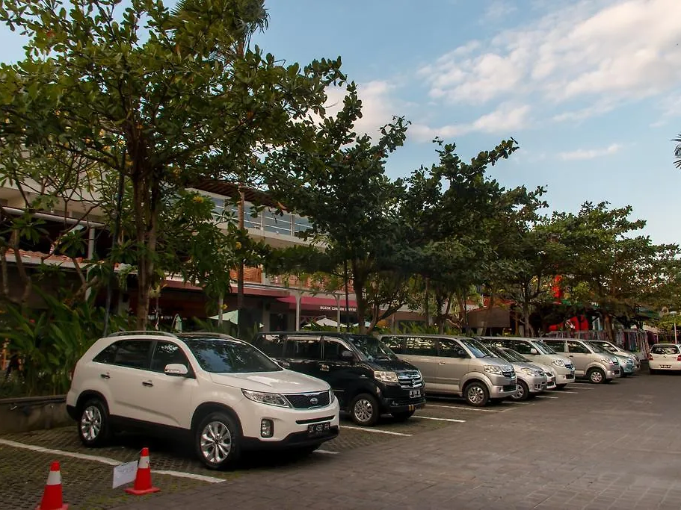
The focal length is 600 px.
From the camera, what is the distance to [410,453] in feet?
29.1

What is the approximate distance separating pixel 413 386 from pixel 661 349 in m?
21.7

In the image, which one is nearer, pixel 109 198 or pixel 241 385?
pixel 241 385

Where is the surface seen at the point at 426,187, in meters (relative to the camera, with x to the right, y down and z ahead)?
(2.37, -1.85, 16.40)

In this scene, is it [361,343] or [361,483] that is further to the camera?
[361,343]

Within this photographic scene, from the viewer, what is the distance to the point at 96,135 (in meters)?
10.2

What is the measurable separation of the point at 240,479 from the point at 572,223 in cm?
2063

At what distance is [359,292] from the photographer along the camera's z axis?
16.9 metres

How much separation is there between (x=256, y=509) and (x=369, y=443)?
4.12 meters

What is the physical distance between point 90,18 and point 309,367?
750 cm

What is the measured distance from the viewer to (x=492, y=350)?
17.1m

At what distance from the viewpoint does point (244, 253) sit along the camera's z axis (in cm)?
1396

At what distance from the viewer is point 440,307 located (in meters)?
22.8

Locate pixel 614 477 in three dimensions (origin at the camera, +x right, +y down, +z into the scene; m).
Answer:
(3.43, 2.78, 7.39)

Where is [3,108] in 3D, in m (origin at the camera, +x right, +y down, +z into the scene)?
(-4.95, -2.15, 8.91)

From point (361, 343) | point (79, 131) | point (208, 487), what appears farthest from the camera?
point (361, 343)

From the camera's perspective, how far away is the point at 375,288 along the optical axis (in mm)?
18026

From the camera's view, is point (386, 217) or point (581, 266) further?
point (581, 266)

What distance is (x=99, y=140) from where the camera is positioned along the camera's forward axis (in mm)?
10915

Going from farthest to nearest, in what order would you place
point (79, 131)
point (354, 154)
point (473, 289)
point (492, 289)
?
point (473, 289) > point (492, 289) > point (354, 154) > point (79, 131)

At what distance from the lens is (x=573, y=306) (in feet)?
100

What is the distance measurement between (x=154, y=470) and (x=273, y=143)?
620 centimetres

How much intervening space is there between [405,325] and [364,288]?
25.6ft
